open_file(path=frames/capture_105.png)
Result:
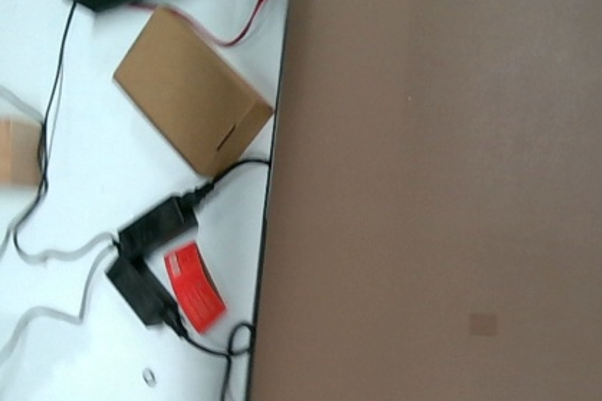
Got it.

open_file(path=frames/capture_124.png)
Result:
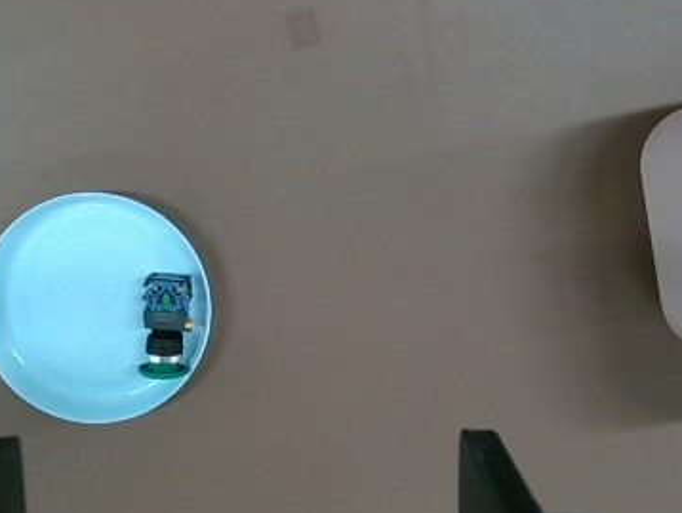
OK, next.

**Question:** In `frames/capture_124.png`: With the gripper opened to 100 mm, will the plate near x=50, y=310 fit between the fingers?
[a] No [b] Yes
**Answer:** [a] No

